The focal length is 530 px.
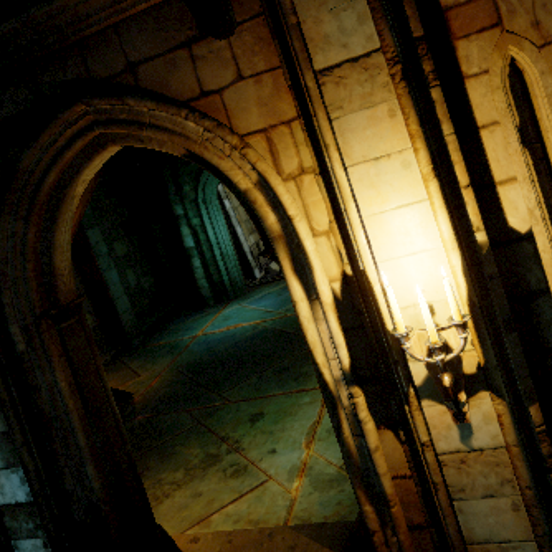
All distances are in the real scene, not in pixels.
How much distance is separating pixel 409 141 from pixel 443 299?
1.01 meters

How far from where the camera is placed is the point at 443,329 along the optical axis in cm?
345

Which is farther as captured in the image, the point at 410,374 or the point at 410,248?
the point at 410,374

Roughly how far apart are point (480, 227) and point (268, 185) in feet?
4.55

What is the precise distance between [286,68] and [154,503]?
6.13 m

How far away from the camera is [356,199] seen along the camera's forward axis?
337 centimetres

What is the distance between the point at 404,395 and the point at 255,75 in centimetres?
235

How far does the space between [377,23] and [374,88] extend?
379mm

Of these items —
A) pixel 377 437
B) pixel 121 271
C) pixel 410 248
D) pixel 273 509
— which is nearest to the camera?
pixel 410 248

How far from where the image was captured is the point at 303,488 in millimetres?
6761

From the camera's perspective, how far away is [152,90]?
12.0 ft

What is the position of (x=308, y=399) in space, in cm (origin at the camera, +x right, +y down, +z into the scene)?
(48, 187, 885)

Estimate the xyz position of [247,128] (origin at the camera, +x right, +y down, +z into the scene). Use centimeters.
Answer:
(-21, -104, 359)

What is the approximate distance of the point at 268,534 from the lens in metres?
5.16

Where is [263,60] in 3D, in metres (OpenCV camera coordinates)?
(-0.08, -1.47, 3.42)

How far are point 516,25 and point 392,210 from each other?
1.41 m

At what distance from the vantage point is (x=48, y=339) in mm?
4561

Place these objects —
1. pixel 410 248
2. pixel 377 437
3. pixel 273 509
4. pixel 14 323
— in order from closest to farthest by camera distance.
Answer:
1. pixel 410 248
2. pixel 377 437
3. pixel 14 323
4. pixel 273 509

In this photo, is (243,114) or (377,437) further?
(377,437)

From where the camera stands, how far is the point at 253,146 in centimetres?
361

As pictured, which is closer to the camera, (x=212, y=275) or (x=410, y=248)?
(x=410, y=248)

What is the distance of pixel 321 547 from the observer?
482 cm

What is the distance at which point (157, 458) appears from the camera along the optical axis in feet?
28.0
